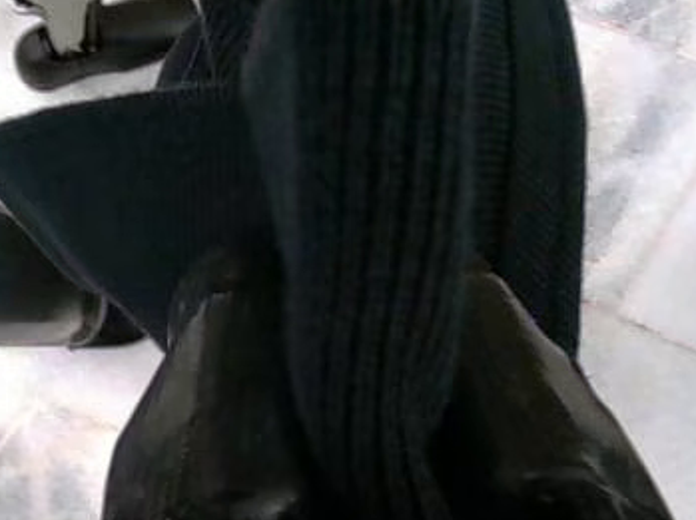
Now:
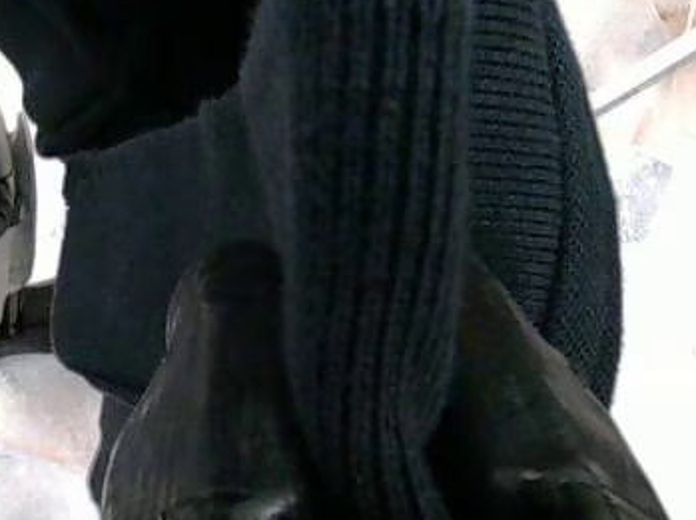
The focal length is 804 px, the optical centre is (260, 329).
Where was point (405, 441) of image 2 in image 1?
on the gripper
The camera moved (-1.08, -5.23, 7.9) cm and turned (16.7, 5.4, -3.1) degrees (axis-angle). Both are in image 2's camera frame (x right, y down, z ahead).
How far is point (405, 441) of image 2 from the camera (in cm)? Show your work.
In image 1: it moves with the camera, so can't triangulate
Depth by eye ≈ 5.9 cm
